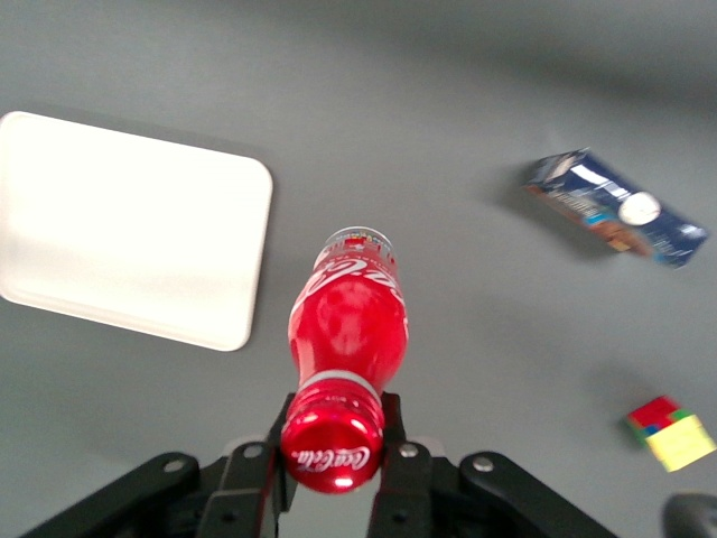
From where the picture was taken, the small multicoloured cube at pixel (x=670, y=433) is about 53 cm away.
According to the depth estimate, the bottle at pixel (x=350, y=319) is 17 cm from the camera.
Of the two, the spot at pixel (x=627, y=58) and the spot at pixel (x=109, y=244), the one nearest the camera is the spot at pixel (x=627, y=58).
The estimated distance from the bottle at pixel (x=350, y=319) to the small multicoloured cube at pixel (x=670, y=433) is 56 cm.
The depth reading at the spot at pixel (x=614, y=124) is 52 cm.
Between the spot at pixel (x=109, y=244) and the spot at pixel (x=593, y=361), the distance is 68 cm.
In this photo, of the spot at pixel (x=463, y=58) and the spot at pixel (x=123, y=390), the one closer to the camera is the spot at pixel (x=463, y=58).
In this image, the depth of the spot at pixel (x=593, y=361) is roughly 58 cm.
